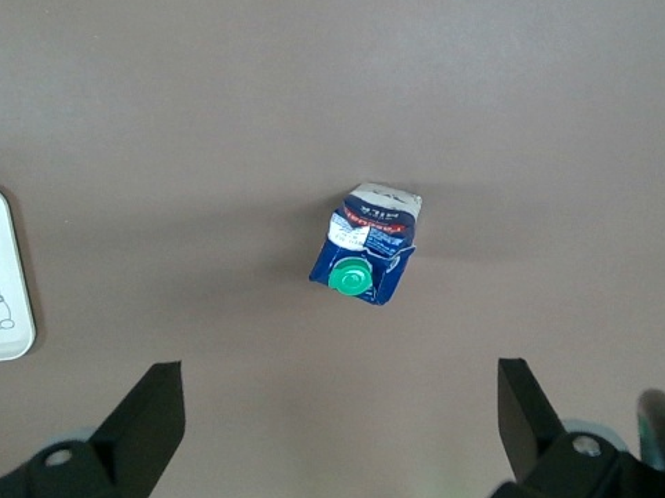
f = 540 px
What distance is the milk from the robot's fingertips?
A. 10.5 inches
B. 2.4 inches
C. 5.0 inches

A

